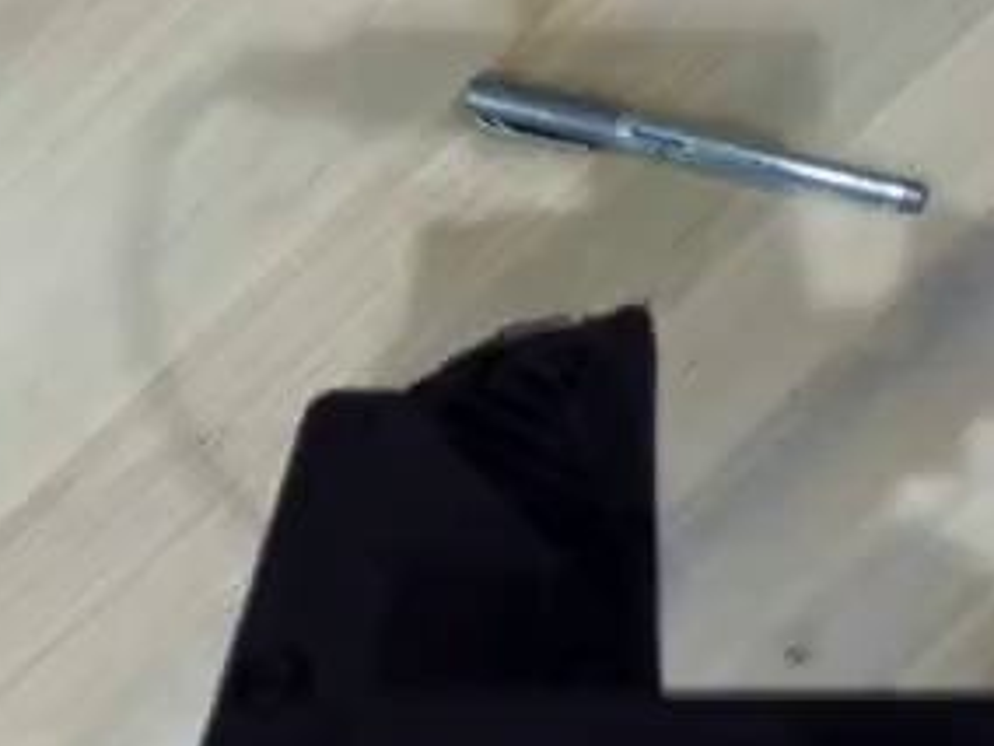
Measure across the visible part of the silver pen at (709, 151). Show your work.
Real size ≈ 14.4 cm
Endpoints: (462, 95), (929, 201)
Size in pixels = √((929 - 462)² + (201 - 95)²) = 479 px
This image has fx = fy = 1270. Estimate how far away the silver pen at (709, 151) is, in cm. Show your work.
Depth = focal length · real size / size in pixels = 1270 · 14.4 / 479 = 38.2 cm
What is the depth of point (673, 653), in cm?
40.0
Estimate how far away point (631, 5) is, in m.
0.38
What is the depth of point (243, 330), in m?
0.38
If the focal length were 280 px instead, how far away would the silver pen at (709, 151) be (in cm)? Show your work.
Depth = focal length · real size / size in pixels = 280 · 14.4 / 479 = 8.4 cm
